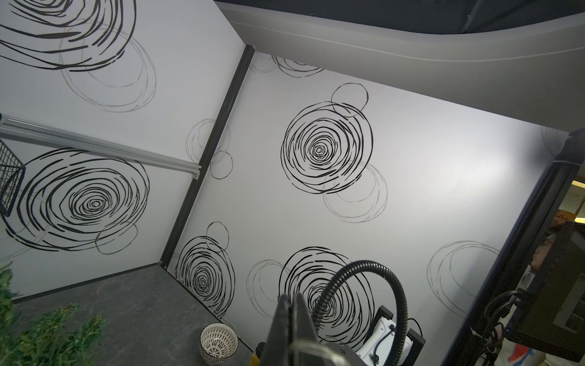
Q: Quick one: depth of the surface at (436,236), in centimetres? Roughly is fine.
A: approximately 58 centimetres
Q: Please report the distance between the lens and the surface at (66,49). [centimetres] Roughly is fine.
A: approximately 45 centimetres
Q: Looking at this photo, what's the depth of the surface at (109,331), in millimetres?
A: approximately 548 millimetres
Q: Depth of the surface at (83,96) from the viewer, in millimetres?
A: approximately 499 millimetres
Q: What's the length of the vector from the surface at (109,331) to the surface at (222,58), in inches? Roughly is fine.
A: approximately 35 inches
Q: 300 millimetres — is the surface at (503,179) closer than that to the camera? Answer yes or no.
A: no
